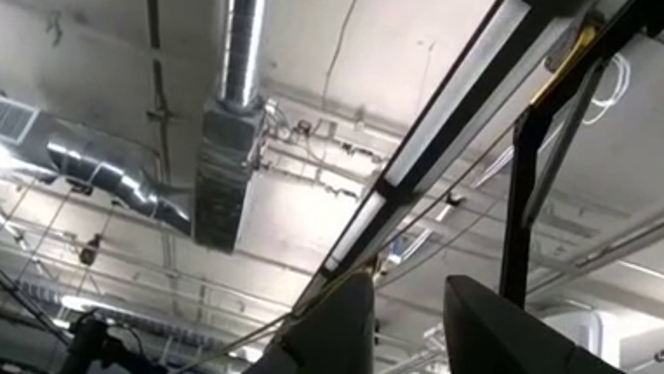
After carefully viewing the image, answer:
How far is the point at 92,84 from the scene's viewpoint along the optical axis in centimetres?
332.0

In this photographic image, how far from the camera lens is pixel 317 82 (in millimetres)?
2900

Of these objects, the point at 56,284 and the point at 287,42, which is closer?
the point at 287,42

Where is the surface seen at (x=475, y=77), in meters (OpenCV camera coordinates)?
(0.448, -0.341, 1.742)

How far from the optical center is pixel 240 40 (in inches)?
100.45

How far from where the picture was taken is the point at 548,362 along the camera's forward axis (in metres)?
0.07

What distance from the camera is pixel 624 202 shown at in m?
3.09

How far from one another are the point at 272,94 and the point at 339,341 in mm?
3051

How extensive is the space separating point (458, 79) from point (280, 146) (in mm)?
1724

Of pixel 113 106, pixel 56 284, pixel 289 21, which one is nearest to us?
pixel 289 21

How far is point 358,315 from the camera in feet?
0.28

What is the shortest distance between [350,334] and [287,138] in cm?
327.0

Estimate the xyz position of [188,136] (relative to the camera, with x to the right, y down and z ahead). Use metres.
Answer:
(-0.886, -0.312, 3.549)

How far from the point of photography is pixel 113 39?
2.96m

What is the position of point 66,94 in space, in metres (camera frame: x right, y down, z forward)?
(-1.588, -0.552, 3.458)

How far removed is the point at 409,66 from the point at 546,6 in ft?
4.08

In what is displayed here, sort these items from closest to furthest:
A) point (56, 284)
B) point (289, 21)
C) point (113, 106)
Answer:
point (289, 21) → point (113, 106) → point (56, 284)

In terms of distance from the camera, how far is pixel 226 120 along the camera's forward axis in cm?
301.7

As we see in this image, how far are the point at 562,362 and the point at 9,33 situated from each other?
11.856 ft

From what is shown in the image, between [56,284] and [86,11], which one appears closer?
[86,11]

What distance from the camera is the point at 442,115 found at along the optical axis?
1.94 metres

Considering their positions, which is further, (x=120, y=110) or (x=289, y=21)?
(x=120, y=110)

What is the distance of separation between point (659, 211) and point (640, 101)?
0.84 m
